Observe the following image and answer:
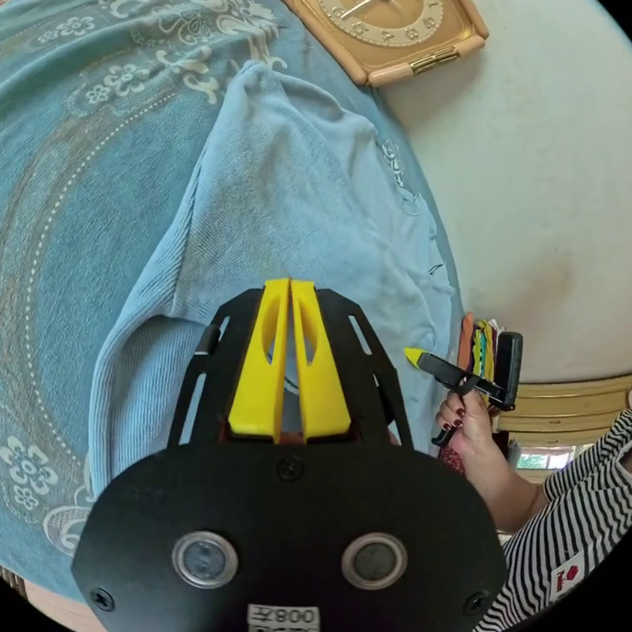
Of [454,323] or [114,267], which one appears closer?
[114,267]

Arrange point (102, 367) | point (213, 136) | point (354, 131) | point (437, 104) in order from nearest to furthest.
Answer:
point (102, 367) → point (213, 136) → point (354, 131) → point (437, 104)

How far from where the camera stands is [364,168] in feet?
1.43

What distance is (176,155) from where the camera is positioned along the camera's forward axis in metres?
0.16

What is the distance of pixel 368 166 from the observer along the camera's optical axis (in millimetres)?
450

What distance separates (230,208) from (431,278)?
26.24 inches

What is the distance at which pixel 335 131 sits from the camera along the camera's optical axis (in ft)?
1.18

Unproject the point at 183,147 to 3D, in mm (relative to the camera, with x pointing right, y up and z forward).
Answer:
(-130, 167, 169)

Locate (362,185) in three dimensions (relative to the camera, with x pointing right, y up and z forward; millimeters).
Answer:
(101, 262, 425)

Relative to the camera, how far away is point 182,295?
16.1 cm

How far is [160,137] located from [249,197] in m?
0.11

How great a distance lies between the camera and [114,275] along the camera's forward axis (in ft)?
0.46

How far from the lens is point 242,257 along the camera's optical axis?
0.21m

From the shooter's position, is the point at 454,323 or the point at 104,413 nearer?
the point at 104,413

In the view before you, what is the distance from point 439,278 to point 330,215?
69.4cm

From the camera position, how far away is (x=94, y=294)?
0.13 meters

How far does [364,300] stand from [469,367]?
1269 mm

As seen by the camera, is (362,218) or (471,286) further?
(471,286)

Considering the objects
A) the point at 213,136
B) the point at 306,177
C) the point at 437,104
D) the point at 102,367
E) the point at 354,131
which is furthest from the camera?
the point at 437,104

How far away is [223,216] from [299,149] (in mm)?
172

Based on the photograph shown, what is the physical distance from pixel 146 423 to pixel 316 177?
1.153 feet

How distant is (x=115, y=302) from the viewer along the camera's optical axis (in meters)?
0.14

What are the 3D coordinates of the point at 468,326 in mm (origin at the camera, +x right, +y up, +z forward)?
(979, -86, 1339)
